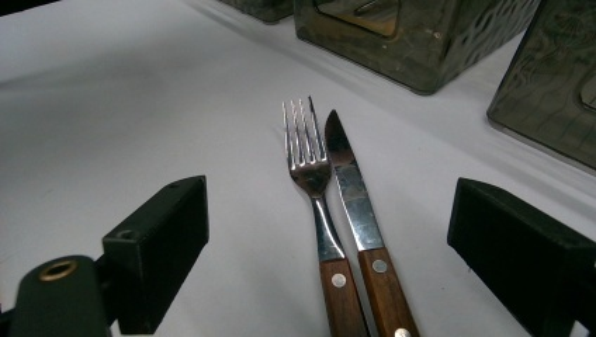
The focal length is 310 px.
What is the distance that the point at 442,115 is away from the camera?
0.658ft

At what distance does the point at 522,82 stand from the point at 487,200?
0.406ft

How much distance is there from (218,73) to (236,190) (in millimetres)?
133

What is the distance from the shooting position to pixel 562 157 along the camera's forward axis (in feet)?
0.546

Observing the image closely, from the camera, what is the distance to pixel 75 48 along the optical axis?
0.324 m

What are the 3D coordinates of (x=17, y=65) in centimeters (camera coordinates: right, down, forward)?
(-28.5, -10.5, 30.9)

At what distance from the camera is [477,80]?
0.223 metres

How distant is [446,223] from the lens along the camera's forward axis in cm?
14.8

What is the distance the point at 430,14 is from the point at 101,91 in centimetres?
26.1

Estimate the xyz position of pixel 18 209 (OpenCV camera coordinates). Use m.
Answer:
(-0.165, 0.025, 0.179)

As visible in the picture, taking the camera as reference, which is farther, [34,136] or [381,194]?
[34,136]

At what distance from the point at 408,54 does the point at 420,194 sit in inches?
4.07

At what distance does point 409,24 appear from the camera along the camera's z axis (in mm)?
195

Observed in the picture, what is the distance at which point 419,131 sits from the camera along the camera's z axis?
0.632 feet

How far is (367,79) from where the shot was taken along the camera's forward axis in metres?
0.236

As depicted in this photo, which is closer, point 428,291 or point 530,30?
point 428,291
